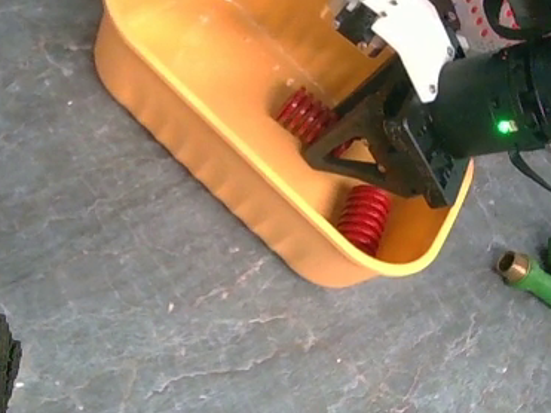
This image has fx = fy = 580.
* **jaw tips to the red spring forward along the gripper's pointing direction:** 30.5 cm.
